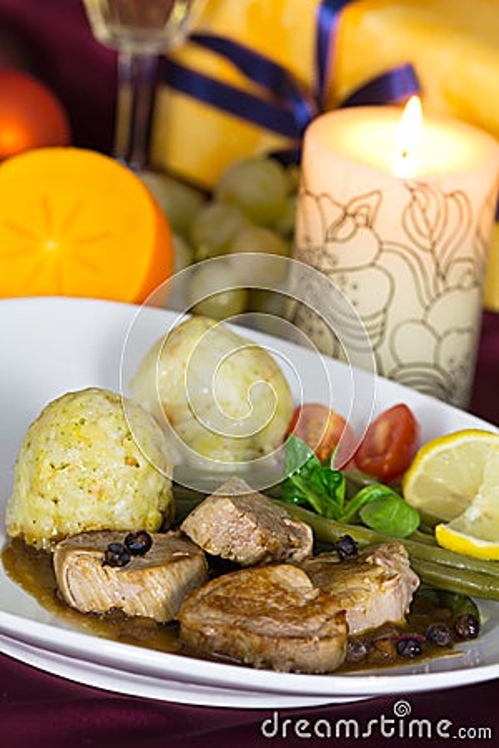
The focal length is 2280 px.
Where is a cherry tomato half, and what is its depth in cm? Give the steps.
Location: (390, 444)
Endpoints: (373, 476), (408, 408)
Size in the image = sqrt((408 - 373)^2 + (476 - 408)^2) = 76 px
Real size: about 2.8 cm
Depth = focal length * real size / size in the image = 2280 * 2.8 / 76 = 84.0 cm
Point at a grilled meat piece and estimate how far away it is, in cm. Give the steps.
Location: (266, 620)
Endpoints: (182, 607), (346, 632)
Size in the image = sqrt((346 - 182)^2 + (632 - 607)^2) = 166 px
Real size: about 5.1 cm
Depth = focal length * real size / size in the image = 2280 * 5.1 / 166 = 70.0 cm
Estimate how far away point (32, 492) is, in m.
0.757
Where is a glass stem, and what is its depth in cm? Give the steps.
Location: (135, 108)
Endpoints: (132, 168), (138, 55)
Size in the image = sqrt((138 - 132)^2 + (168 - 55)^2) = 113 px
Real size: about 5.3 cm
Depth = focal length * real size / size in the image = 2280 * 5.3 / 113 = 106.9 cm
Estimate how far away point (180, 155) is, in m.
1.077
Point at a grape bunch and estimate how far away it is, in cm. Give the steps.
Location: (232, 233)
Endpoints: (220, 318), (245, 158)
Size in the image = sqrt((245 - 220)^2 + (318 - 158)^2) = 162 px
Real size: about 6.8 cm
Depth = focal length * real size / size in the image = 2280 * 6.8 / 162 = 95.7 cm
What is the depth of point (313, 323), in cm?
88.5
